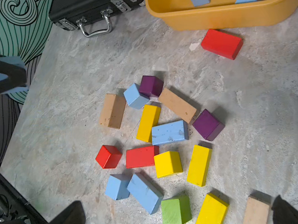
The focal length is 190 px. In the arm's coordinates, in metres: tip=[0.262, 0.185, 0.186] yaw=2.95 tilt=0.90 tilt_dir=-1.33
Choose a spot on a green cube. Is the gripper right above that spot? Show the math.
Green cube: pixel (175, 211)
Going straight down, the gripper lands at: (239, 187)
Error right in the image ≈ -0.082 m
Error up in the image ≈ -0.029 m
Image right, in the arm's axes = (cos(yaw), sin(yaw)) = (cos(2.95), sin(2.95)) = (-0.982, 0.190)
Image up, in the arm's axes = (-sin(yaw), cos(yaw)) = (-0.190, -0.982)
Move = error right × image right + error up × image up = -0.082 × (-0.982, 0.190) + (-0.029) × (-0.190, -0.982) = (0.086, 0.013) m
Goal = tip + move = (0.262, 0.185) + (0.086, 0.013) = (0.348, 0.198) m
Distance to move = √(0.086² + 0.013²) = 0.087 m
Lined up (within 0.02 m)? 0.087 ≥ 0.02, so no
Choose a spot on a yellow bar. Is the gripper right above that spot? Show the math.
Yellow bar: pixel (208, 223)
Going straight down, the gripper lands at: (239, 187)
Error right in the image ≈ -0.039 m
Error up in the image ≈ -0.040 m
Image right, in the arm's axes = (cos(yaw), sin(yaw)) = (cos(2.95), sin(2.95)) = (-0.982, 0.190)
Image up, in the arm's axes = (-sin(yaw), cos(yaw)) = (-0.190, -0.982)
Move = error right × image right + error up × image up = -0.039 × (-0.982, 0.190) + (-0.040) × (-0.190, -0.982) = (0.046, 0.032) m
Goal = tip + move = (0.262, 0.185) + (0.046, 0.032) = (0.308, 0.217) m
Distance to move = √(0.046² + 0.032²) = 0.056 m
Lined up (within 0.02 m)? 0.056 ≥ 0.02, so no
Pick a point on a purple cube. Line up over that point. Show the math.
Purple cube: pixel (150, 85)
Going straight down, the gripper lands at: (239, 187)
Error right in the image ≈ -0.128 m
Error up in the image ≈ 0.149 m
Image right, in the arm's axes = (cos(yaw), sin(yaw)) = (cos(2.95), sin(2.95)) = (-0.982, 0.190)
Image up, in the arm's axes = (-sin(yaw), cos(yaw)) = (-0.190, -0.982)
Move = error right × image right + error up × image up = -0.128 × (-0.982, 0.190) + 0.149 × (-0.190, -0.982) = (0.097, -0.171) m
Goal = tip + move = (0.262, 0.185) + (0.097, -0.171) = (0.359, 0.014) m
Distance to move = √(0.097² + (-0.171)²) = 0.197 m
Lined up before the move (within 0.02 m)? 0.197 ≥ 0.02, so no
